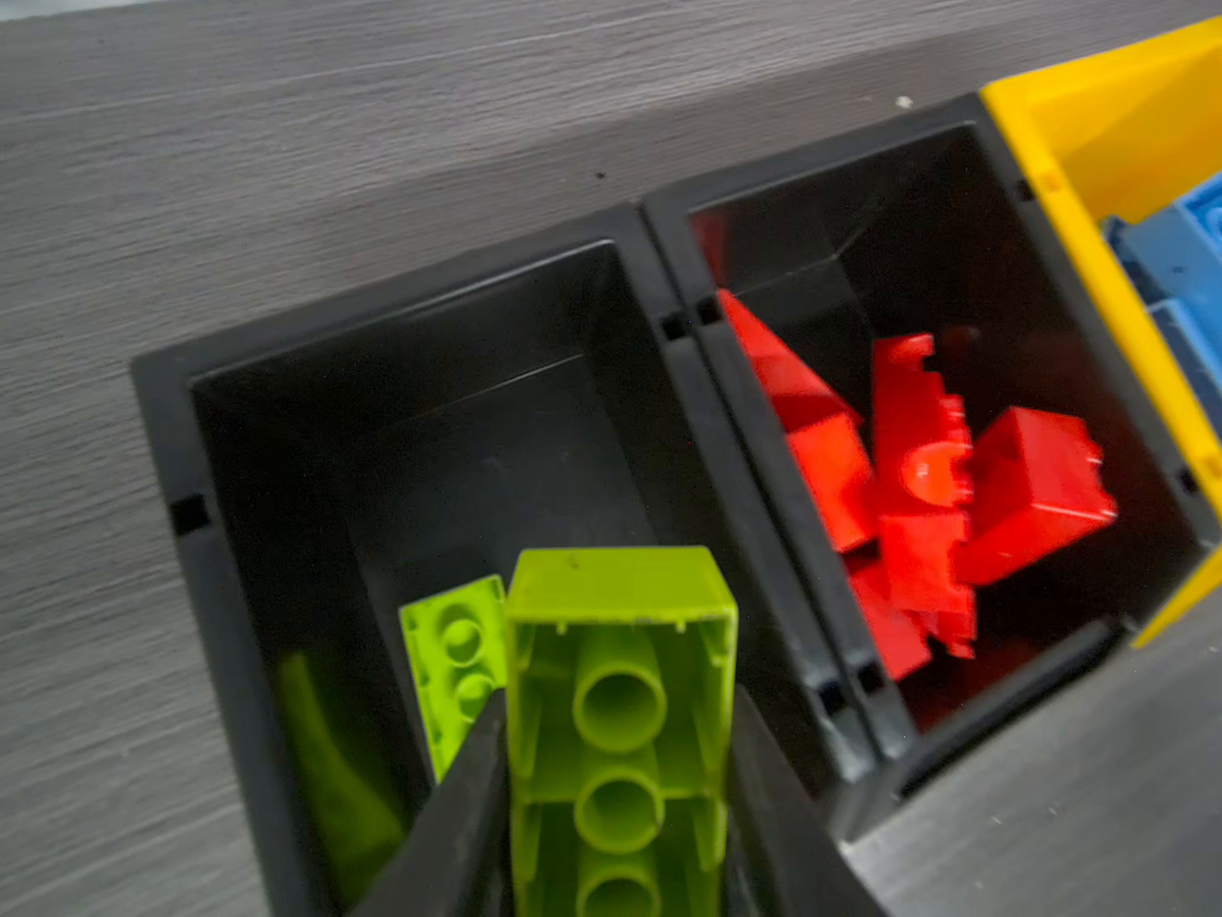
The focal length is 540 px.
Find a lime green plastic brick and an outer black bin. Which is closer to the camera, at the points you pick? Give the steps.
Lime green plastic brick: at (618, 619), depth ≈ 6.9 cm
Outer black bin: at (479, 409), depth ≈ 19.6 cm
Compare the depths: 6.9 < 19.6
Closer to the camera: lime green plastic brick
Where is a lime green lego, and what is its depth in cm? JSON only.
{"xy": [341, 765], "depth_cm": 12.5}
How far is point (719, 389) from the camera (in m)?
0.13
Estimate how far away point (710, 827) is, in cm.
7.4
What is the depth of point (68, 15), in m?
0.21
